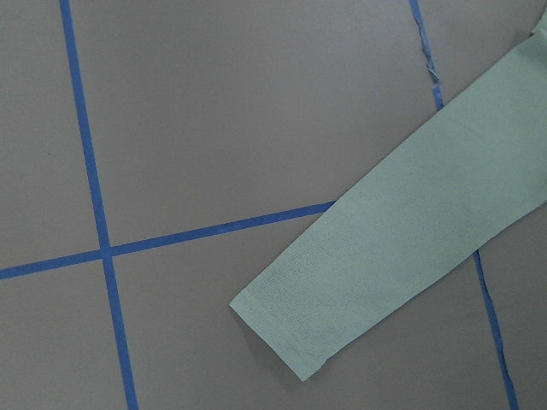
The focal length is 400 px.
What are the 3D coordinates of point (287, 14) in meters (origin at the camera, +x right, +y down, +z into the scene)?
(0.016, -0.225, 0.464)

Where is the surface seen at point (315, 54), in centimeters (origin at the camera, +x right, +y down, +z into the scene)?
(4.9, -17.9, 46.3)

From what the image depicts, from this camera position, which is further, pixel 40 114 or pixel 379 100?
pixel 379 100

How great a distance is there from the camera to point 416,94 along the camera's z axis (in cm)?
47.3

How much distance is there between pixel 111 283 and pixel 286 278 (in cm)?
18.2

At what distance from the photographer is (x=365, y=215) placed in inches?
17.62

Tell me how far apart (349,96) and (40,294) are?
39.4cm

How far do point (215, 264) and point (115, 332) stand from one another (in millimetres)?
121

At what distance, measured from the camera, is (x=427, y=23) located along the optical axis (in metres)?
0.48

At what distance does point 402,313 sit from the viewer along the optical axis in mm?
443

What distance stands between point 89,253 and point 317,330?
0.827 feet

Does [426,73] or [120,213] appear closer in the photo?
[120,213]

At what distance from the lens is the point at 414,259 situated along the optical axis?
44.9cm

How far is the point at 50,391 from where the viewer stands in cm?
39.2

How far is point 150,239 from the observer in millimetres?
419

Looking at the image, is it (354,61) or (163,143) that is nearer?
(163,143)

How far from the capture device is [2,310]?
0.39 metres

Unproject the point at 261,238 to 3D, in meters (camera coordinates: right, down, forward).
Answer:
(-0.013, 0.034, 0.433)

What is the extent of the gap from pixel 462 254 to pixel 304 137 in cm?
22.6

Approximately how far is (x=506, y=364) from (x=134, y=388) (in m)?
0.41

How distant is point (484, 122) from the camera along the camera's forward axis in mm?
478
